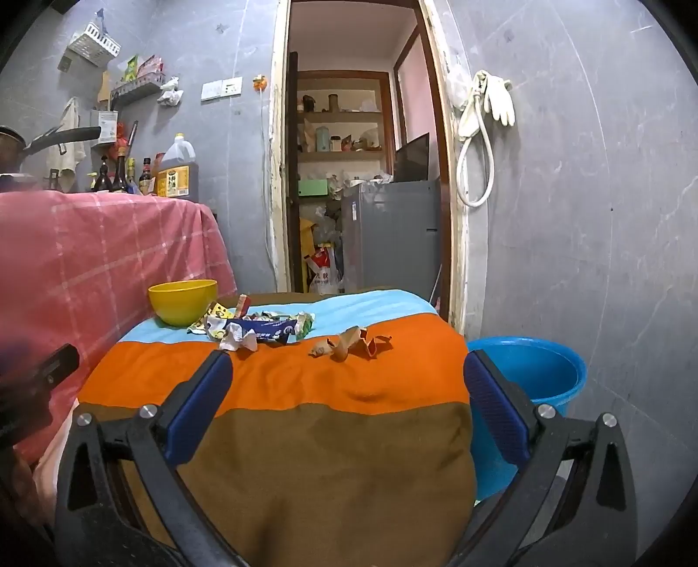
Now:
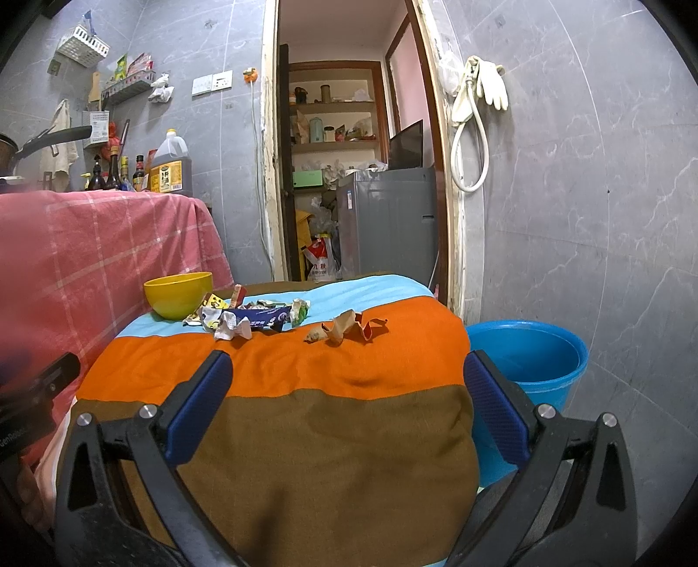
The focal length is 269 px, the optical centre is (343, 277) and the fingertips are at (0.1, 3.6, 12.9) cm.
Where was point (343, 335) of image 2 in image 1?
[348, 350]
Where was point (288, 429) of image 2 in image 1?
[294, 442]
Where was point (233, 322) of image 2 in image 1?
[239, 334]
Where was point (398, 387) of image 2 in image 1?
[401, 403]
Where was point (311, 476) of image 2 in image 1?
[316, 489]
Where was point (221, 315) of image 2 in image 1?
[227, 326]
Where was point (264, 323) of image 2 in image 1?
[270, 335]
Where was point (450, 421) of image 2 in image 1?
[450, 437]
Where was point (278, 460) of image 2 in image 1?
[285, 473]
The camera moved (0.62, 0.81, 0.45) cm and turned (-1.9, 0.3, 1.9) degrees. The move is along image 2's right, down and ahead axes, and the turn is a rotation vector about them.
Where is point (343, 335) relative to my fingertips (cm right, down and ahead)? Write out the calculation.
Match in image 1: (348, 350)
Lens distortion: small
With the camera's turn undone = (348, 350) rotated by (1.9, -0.3, -1.9) degrees = (349, 340)
Shift in x = 349 − 343 = 6 px, too small to triangulate
Depth by eye ≈ 28.6 cm
Right of the camera = (x − centre x) × depth / focal length = (343 − 343) × 28.6 / 269 = 0.0 cm
Down from the camera = (y − centre y) × depth / focal length = (335 − 277) × 28.6 / 269 = 6.2 cm
From the fingertips = (right, down, depth) − fingertips = (0.0, 6.2, 28.6) − (0.1, 3.6, 12.9) = (-0.1, 2.6, 15.7) cm
Is that point where the fingertips would close? no
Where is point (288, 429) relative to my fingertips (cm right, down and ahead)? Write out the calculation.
Match in image 1: (294, 442)
Lens distortion: large, but it has little effect on this depth
With the camera's turn undone = (294, 442) rotated by (1.9, -0.3, -1.9) degrees = (299, 432)
Shift in x = 299 − 288 = 11 px
Pixels from centre = 299 − 343 = -44 px
Depth = (focal length × move right − pixels from centre × move ahead) / shift = (269 × 0.62 − (-44) × 0.45) / 11 = (166.78 − (-19.8)) / 11 = 186.58 / 11 = 17.0 cm
Right of the camera ≈ -4.0 cm
Down from the camera ≈ 11.1 cm
From the fingertips = (right, down, depth) − fingertips = (-4.0, 11.1, 17.0) − (0.1, 3.6, 12.9) = (-4.1, 7.5, 4.1) cm
Is that point where the fingertips would close? no
